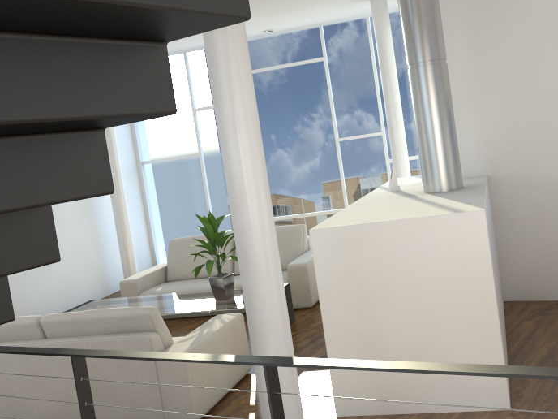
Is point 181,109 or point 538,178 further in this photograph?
point 181,109

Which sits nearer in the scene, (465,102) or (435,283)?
(435,283)

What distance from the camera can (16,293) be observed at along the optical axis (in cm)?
602

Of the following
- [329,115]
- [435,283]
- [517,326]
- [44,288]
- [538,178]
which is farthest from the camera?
[329,115]

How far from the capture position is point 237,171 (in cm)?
245

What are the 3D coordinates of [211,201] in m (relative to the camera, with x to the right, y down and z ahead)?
(-0.76, -0.09, 8.07)

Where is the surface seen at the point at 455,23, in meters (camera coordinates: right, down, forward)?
(1.15, -1.21, 4.64)

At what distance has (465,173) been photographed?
4758 millimetres

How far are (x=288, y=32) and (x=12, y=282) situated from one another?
3.73 m

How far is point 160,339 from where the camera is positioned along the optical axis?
3.45 m

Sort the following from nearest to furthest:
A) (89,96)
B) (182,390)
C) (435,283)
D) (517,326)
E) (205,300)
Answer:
1. (89,96)
2. (435,283)
3. (182,390)
4. (517,326)
5. (205,300)

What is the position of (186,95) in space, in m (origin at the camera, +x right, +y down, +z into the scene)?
(-1.02, -1.27, 7.99)

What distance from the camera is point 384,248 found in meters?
3.06

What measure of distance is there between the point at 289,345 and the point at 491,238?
1.32 meters

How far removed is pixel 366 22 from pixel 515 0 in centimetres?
304

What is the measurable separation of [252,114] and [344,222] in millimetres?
953

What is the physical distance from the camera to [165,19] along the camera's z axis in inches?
55.4

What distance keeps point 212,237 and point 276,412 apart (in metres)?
3.00

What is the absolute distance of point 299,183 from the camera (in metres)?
7.75

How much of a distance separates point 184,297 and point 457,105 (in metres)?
2.27

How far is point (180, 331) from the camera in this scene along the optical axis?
17.3ft

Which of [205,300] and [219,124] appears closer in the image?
[219,124]

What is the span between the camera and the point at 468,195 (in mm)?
3587
